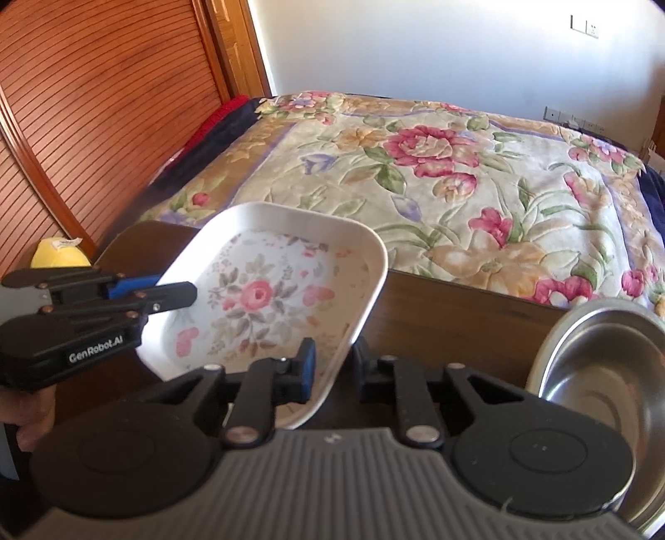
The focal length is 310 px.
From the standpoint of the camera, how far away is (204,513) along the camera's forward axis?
3.4 centimetres

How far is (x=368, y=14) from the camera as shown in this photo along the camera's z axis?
1.241 meters

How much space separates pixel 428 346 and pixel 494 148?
81.4 cm

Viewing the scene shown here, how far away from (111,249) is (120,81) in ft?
2.096

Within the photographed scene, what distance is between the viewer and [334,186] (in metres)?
0.709

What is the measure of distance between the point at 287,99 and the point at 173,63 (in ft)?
1.559

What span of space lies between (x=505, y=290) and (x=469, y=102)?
1467mm

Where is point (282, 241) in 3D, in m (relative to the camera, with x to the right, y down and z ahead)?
(-0.036, -0.022, 0.210)

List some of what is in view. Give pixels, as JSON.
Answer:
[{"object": "yellow soft toy", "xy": [58, 254]}, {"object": "steel bowl", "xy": [597, 370]}, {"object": "slatted wooden wardrobe", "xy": [83, 104]}]

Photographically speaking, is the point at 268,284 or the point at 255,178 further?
the point at 255,178

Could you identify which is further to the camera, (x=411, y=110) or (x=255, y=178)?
(x=411, y=110)

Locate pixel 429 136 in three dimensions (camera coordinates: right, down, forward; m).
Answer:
(0.277, -0.397, 0.806)

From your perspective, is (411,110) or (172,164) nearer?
(172,164)

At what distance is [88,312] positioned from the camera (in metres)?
0.125

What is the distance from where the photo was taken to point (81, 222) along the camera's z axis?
0.584 metres

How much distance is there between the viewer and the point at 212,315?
0.185 meters

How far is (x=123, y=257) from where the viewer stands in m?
0.265

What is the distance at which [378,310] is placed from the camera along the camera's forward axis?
184 mm
